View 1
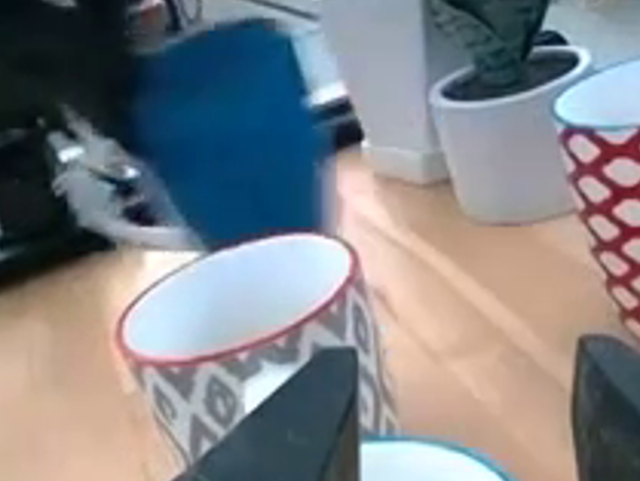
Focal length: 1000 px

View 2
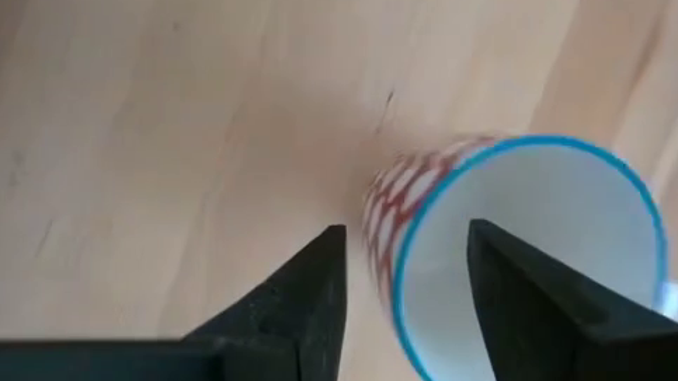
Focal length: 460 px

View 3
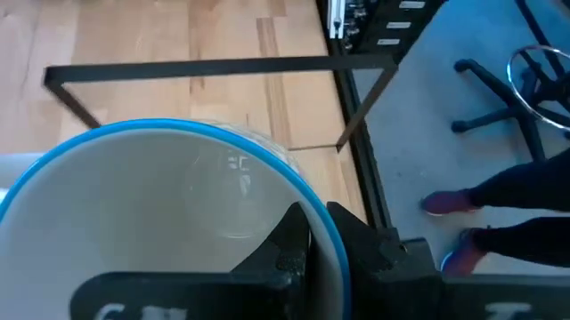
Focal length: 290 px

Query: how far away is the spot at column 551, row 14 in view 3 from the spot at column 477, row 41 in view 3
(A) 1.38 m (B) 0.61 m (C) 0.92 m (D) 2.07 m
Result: (B) 0.61 m
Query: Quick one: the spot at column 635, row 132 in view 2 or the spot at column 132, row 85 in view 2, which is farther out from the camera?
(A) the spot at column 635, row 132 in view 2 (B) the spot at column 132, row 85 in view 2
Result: (A) the spot at column 635, row 132 in view 2
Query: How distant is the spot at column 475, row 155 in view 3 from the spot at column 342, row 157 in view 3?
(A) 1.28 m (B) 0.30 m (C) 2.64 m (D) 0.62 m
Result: (A) 1.28 m
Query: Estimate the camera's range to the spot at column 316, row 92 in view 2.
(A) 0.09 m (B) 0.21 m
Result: (B) 0.21 m
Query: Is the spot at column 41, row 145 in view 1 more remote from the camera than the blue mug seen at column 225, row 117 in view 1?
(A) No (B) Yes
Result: (B) Yes
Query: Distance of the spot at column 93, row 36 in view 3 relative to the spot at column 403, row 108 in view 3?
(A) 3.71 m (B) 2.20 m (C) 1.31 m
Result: (C) 1.31 m
